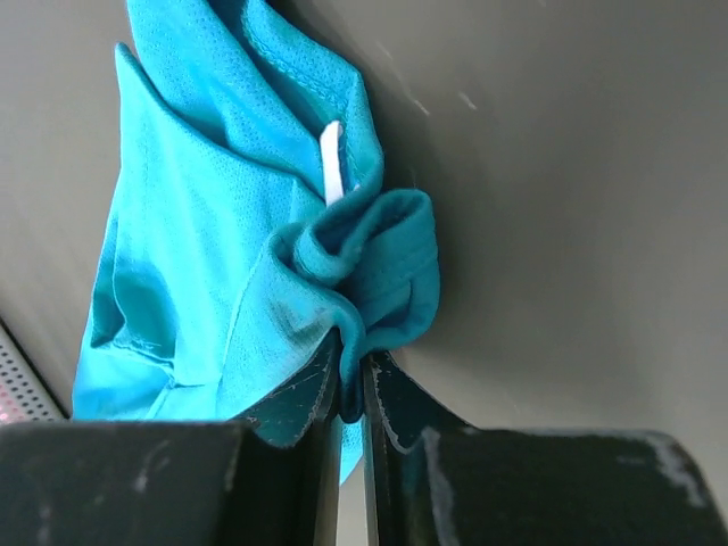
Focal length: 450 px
<question>Judging from the image, how far is point (576,131) from the white tag at (331,159)?
a: 61 millimeters
b: 123 millimeters
c: 31 millimeters</question>
<answer>a</answer>
<question>Judging from the image, how far is point (586,446) from point (337,415)?
a: 235 millimeters
b: 132 millimeters
c: 419 millimeters
d: 74 millimeters</question>
<answer>d</answer>
<question>Judging from the image, how far is point (183,124) from point (256,357)?
a: 83 millimeters
b: 43 millimeters</question>
<answer>a</answer>
<question>Judging from the image, how far is point (10,233) from point (514,251)?
a: 2556 millimeters
b: 429 millimeters
c: 778 millimeters
d: 1410 millimeters</question>
<answer>b</answer>
<question>Distance of point (256,357) from the lens?
a: 109 millimeters
b: 160 millimeters</question>
<answer>b</answer>
<question>Find the depth of the white tag at (331,159).
a: 61 millimeters
b: 123 millimeters
c: 15 millimeters
d: 31 millimeters</question>
<answer>b</answer>
